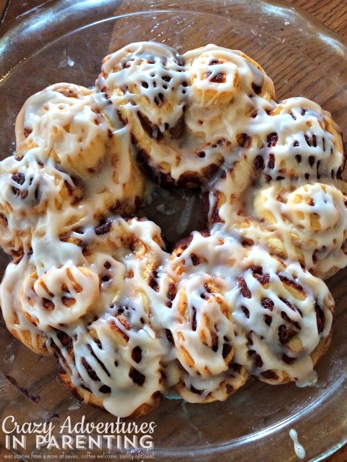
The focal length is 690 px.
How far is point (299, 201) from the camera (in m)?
0.409
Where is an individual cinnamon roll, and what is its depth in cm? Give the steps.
Pixel: (281, 318)
Opposite edges: (265, 251), (293, 380)
Apparent span = √((293 - 265)² + (380 - 251)²) = 132 px
Actual span ≈ 7.8 cm
Depth = focal length × actual span / apparent span = 690 × 7.8 / 132 = 40.8 cm
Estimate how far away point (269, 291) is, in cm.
40.0
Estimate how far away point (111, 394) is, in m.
0.405
